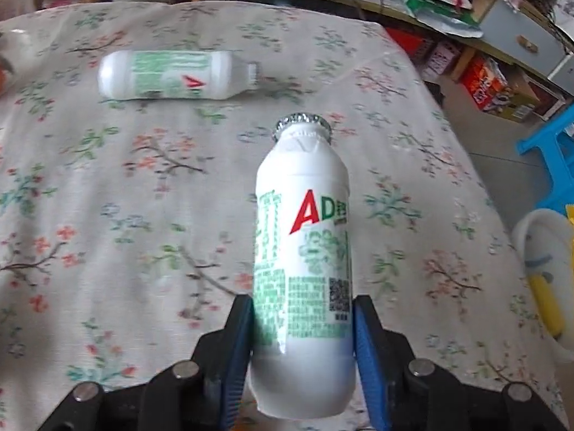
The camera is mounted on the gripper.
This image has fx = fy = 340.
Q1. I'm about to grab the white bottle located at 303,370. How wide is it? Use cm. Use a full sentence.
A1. A gripper closing on the white bottle located at 303,370 needs an opening of about 3.2 cm.

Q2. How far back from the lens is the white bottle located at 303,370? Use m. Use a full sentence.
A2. The white bottle located at 303,370 is at a depth of 0.095 m.

